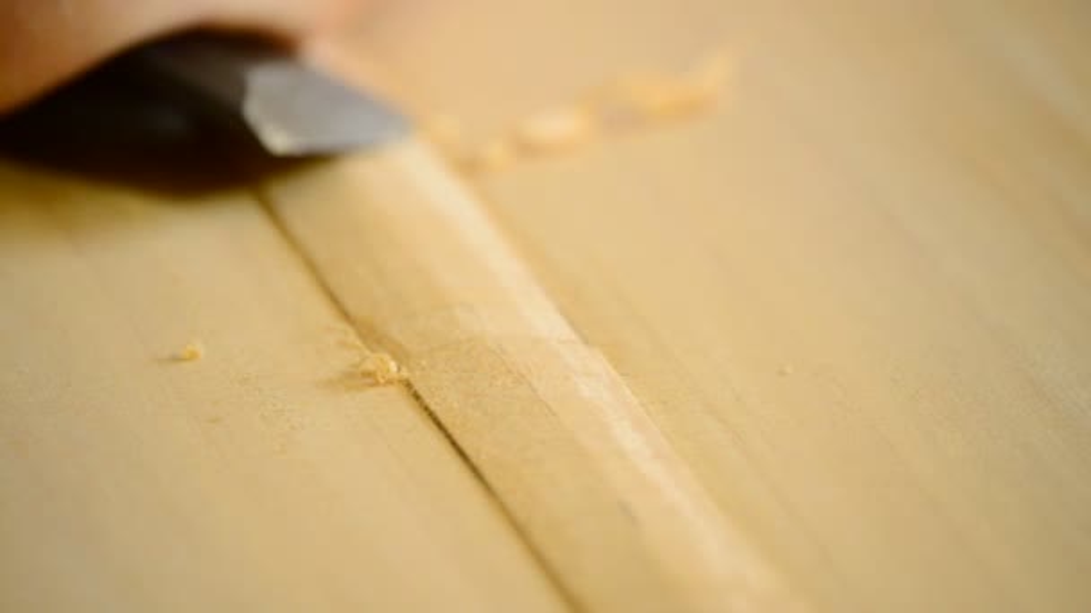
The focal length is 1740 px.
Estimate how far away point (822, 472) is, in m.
0.137
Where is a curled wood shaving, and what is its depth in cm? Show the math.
Location: (593, 115)
Opposite edges: (445, 151), (729, 76)
Size in pixels = √((729 - 445)² + (151 - 76)²) = 294 px
True size ≈ 2.9 cm
Distance from the camera = focal length · true size / size in pixels = 1740 · 2.9 / 294 = 17.2 cm
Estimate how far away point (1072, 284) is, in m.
0.152
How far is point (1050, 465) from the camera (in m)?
0.138
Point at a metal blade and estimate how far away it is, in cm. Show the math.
Location: (268, 95)
Opposite edges: (135, 52), (401, 135)
Size in pixels = √((401 - 135)² + (135 - 52)²) = 279 px
True size ≈ 2.6 cm
Distance from the camera = focal length · true size / size in pixels = 1740 · 2.6 / 279 = 16.2 cm
